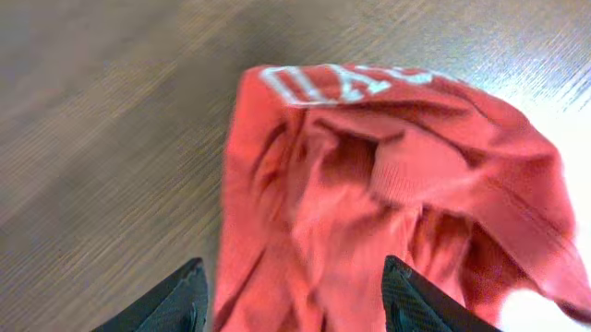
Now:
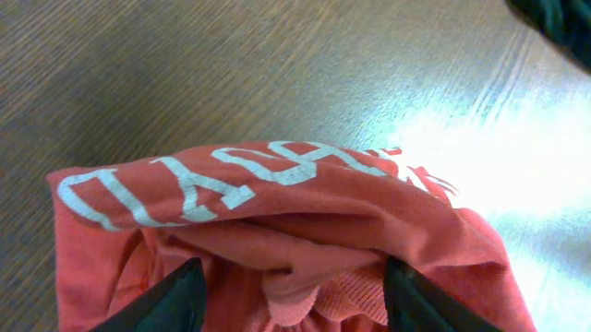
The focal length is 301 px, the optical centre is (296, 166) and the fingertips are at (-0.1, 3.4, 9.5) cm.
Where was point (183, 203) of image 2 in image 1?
[343, 87]
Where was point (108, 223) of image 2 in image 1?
[292, 95]
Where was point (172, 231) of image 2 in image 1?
[322, 113]
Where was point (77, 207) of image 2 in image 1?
[273, 84]
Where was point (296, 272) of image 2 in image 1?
[405, 139]
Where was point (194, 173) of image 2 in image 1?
[350, 72]
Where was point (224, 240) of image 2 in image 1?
[360, 118]
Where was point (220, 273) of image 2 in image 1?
[342, 151]
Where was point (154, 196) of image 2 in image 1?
[325, 82]
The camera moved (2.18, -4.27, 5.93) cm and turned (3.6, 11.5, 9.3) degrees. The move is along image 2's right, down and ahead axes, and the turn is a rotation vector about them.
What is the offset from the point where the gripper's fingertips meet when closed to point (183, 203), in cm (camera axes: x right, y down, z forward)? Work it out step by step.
Match in image 1: (343, 87)
Lens distortion: small
Corrected for the turn = (343, 87) rotated by (-3.6, -11.5, -9.3) degrees = (271, 106)
Shift in y = 106 − 203 = -97 px
Pixels from centre = 106 − 166 = -60 px
Depth = (focal length × move down − pixels from centre × move ahead) ÷ shift = (301 × (-4.27) − (-60) × 5.93) ÷ (-97) = (-1285.27 − (-355.8)) ÷ (-97) = -929.47 ÷ (-97) = 9.6 cm
Right of the camera = (x − centre x) × depth ÷ focal length = (183 − 296) × 9.6 ÷ 301 = -3.6 cm
Down from the camera = (y − centre y) × depth ÷ focal length = (203 − 166) × 9.6 ÷ 301 = 1.2 cm
From the fingertips = (right, down, depth) − fingertips = (-3.6, 1.2, 9.6) − (-0.1, 3.4, 9.5) = (-3.5, -2.2, 0.1) cm
Between the fingers? no
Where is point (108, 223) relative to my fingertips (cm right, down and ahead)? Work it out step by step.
Match in image 1: (292, 95)
Lens distortion: small
Corrected for the turn = (292, 95) rotated by (-3.6, -11.5, -9.3) degrees = (221, 120)
Shift in x = 221 − 108 = 113 px
Pixels from centre = 221 − 296 = -75 px
Depth = (focal length × move right − pixels from centre × move ahead) ÷ shift = (301 × 2.18 − (-75) × 5.93) ÷ 113 = (656.18 − (-444.75)) ÷ 113 = 1100.93 ÷ 113 = 9.7 cm
Right of the camera = (x − centre x) × depth ÷ focal length = (108 − 296) × 9.7 ÷ 301 = -6.1 cm
Down from the camera = (y − centre y) × depth ÷ focal length = (223 − 166) × 9.7 ÷ 301 = 1.8 cm
From the fingertips = (right, down, depth) − fingertips = (-6.1, 1.8, 9.7) − (-0.1, 3.4, 9.5) = (-6.0, -1.6, 0.2) cm
Between the fingers? no
